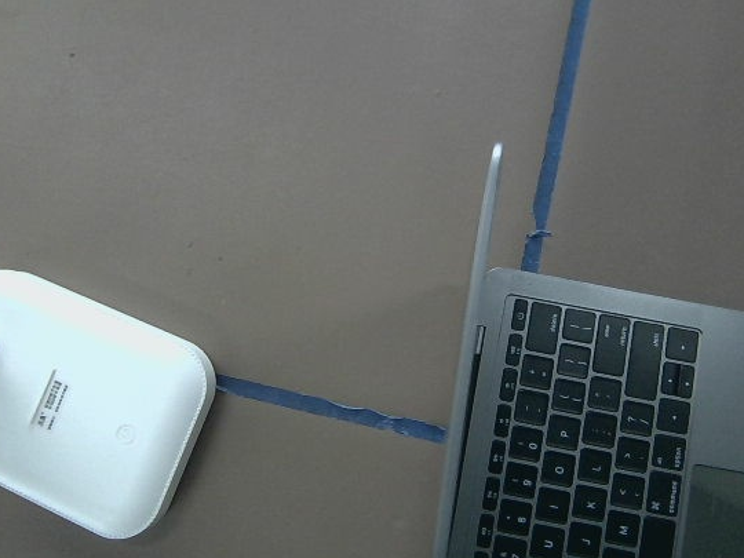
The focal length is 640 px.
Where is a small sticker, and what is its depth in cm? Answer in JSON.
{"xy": [55, 393], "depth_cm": 37.9}
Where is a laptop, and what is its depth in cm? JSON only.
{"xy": [634, 449], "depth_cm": 30.3}
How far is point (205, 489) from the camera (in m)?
0.38
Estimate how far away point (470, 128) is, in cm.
39.4
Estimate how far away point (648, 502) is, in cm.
29.9
